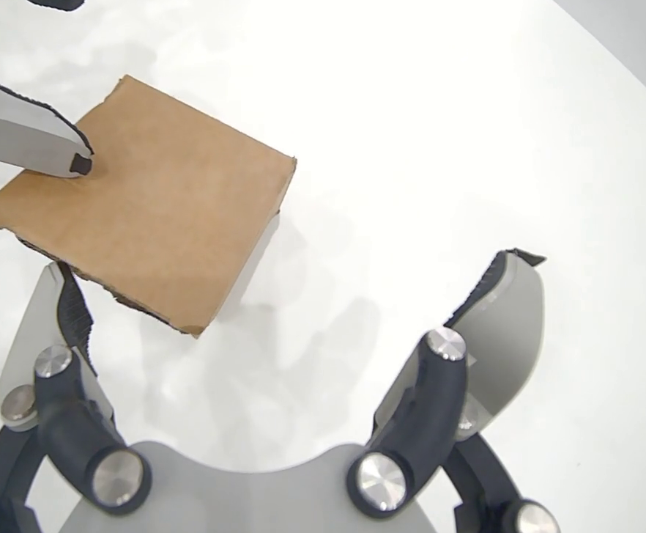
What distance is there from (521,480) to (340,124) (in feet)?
0.827

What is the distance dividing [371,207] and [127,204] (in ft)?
0.508

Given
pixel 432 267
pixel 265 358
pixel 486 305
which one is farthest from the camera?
pixel 432 267

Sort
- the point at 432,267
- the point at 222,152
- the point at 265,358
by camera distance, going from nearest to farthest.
the point at 222,152
the point at 265,358
the point at 432,267

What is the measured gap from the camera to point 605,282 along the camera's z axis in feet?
0.849

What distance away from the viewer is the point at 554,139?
25.9 centimetres

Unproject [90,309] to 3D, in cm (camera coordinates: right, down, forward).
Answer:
(-14.1, 2.7, 19.2)

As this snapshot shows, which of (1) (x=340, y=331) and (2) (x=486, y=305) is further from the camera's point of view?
(1) (x=340, y=331)

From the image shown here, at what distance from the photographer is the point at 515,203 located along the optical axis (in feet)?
0.818

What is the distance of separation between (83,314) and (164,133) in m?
0.072

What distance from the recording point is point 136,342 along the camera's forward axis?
19.6 cm

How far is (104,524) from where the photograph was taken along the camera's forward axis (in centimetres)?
4.9

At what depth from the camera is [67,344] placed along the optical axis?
8.0 cm

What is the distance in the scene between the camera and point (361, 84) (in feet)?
0.765

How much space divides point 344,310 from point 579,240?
0.170m

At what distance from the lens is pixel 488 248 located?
243 mm

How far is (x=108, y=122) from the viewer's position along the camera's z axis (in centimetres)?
11.8

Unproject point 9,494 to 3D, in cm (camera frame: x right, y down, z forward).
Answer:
(-6.7, 5.0, 6.5)

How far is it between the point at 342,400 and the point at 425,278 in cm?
9.1

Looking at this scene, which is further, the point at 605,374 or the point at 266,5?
the point at 605,374

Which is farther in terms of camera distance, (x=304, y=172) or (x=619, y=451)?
(x=619, y=451)

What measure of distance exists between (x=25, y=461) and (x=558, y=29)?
38.5cm

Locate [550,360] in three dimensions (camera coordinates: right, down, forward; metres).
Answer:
(0.143, 0.060, 0.247)
